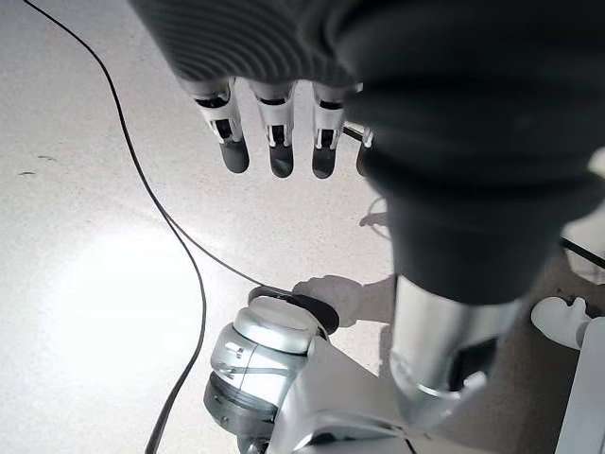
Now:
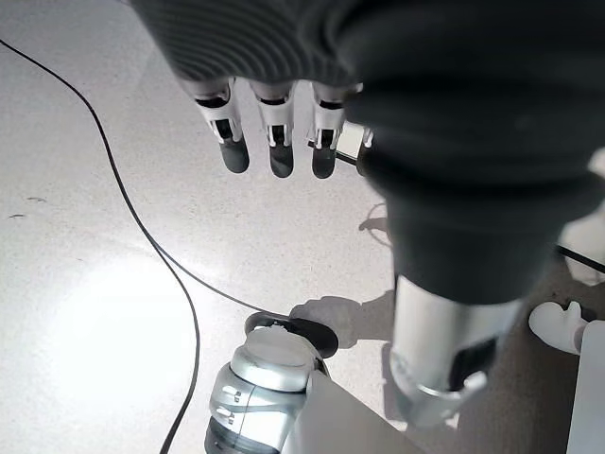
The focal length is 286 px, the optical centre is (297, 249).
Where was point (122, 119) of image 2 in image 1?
[135, 82]
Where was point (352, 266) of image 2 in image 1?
[358, 247]
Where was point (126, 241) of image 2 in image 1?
[134, 207]
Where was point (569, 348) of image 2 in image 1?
[570, 343]
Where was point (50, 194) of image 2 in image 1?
[61, 154]
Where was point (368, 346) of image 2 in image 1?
[368, 327]
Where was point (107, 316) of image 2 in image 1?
[113, 279]
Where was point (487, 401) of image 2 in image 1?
[482, 389]
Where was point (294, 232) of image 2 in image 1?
[303, 209]
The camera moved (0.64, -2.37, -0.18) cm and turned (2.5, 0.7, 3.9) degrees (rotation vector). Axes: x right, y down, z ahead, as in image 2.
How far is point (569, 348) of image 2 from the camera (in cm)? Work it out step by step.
Same point in image 1: (570, 343)
Lens distortion: small
Corrected for the turn = (570, 343) rotated by (-2.5, -0.7, -3.9) degrees = (573, 337)
Parallax in y = 337 − 348 = -11 px
Pixels from centre = 337 − 249 = 88 px
Depth = (focal length × move down − pixels from centre × move ahead) ÷ parallax = (286 × (-2.37) − 88 × (-0.18)) ÷ (-11) = (-677.82 − (-15.84)) ÷ (-11) = -661.98 ÷ (-11) = 60.2 cm
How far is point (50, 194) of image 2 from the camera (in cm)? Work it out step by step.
Same point in image 1: (61, 154)
Lens distortion: small
Corrected for the turn = (61, 154) rotated by (-2.5, -0.7, -3.9) degrees = (53, 183)
Parallax in y = 183 − 194 = -11 px
Pixels from centre = 183 − 249 = -66 px
Depth = (focal length × move down − pixels from centre × move ahead) ÷ parallax = (286 × (-2.37) − (-66) × (-0.18)) ÷ (-11) = (-677.82 − 11.88) ÷ (-11) = -689.7 ÷ (-11) = 62.7 cm
